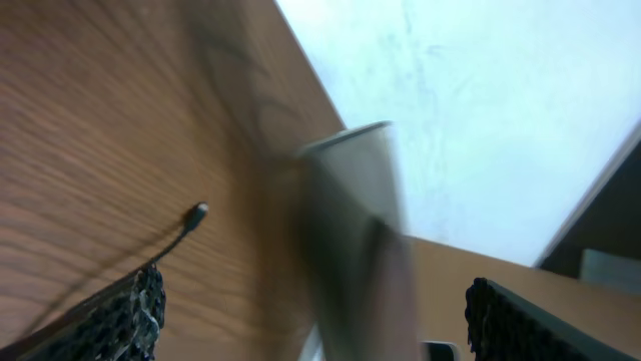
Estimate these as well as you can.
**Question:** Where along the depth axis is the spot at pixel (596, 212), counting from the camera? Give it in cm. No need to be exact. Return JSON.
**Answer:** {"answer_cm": 55}

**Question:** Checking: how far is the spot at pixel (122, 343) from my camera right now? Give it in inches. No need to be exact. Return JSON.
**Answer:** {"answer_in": 3}

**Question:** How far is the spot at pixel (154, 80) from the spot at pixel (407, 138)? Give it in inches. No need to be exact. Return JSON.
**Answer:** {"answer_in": 14}

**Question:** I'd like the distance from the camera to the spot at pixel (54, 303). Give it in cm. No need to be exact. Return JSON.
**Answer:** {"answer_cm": 22}

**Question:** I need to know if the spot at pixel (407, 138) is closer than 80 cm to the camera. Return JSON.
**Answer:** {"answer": true}

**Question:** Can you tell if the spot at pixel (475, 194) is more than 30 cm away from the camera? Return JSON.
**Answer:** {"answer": true}

